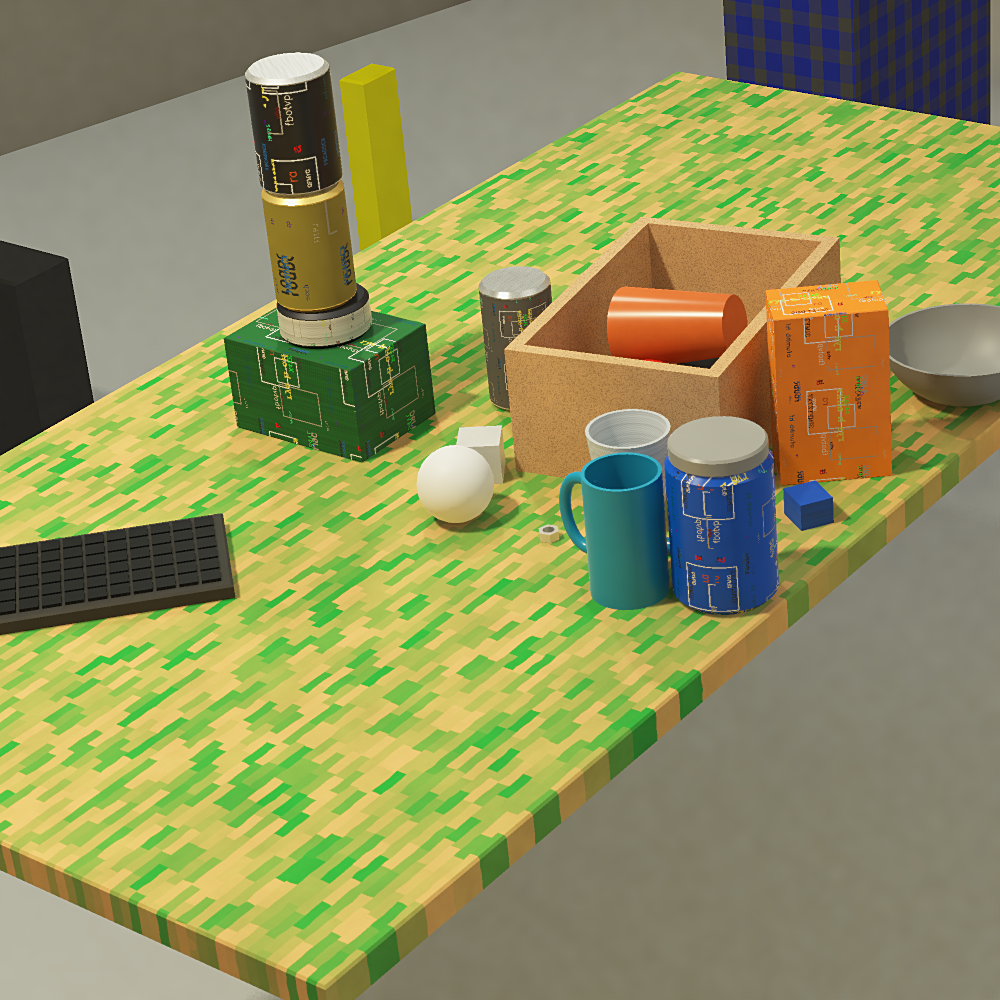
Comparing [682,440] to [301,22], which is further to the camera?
[301,22]

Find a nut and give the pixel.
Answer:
[549, 533]

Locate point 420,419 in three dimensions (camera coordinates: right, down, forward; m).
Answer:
(-0.074, -0.075, 2.482)

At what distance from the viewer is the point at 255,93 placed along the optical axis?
232.6 cm

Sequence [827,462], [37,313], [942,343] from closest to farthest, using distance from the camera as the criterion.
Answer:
[827,462] → [942,343] → [37,313]

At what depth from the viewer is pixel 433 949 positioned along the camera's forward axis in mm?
3121

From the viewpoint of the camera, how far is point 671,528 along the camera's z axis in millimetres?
2131

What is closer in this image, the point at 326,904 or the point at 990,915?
the point at 326,904

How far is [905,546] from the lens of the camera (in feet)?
12.579

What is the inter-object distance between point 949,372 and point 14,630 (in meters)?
0.885

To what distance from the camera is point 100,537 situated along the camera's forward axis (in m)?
2.311

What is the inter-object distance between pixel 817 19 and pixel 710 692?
5.858 ft

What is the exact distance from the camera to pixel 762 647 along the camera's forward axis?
2.141m

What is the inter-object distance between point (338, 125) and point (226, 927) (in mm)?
3847

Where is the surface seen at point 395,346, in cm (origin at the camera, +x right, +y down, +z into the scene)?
(-9.5, -13.9, 242.6)

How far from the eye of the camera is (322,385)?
241.2 centimetres

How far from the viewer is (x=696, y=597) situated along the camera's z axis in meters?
2.136

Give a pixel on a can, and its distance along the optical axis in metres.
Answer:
(294,124), 2.328 metres

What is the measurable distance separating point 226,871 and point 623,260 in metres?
0.838
